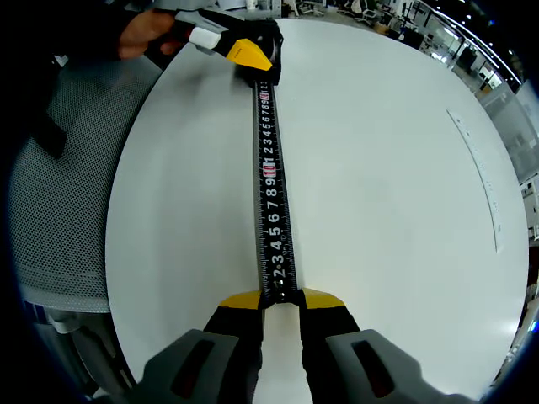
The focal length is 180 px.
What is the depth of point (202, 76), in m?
0.21
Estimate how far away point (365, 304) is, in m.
0.12
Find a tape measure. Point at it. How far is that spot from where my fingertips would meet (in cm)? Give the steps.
Where the fingertips would meet: at (281, 287), depth ≈ 12.5 cm
Tape measure: at (275, 248), depth ≈ 12.1 cm
Ahead = object depth − fingertip depth = 12.1 − 12.5 = -0.4 cm
Right of the fingertips ≈ -0.4 cm
Down from the fingertips ≈ -3.2 cm
Straight-line distance = √(ahead² + right² + down²) = √((-0.4)² + (-0.4)² + (-3.2)²) = 3.2 cm
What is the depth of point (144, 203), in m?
0.15
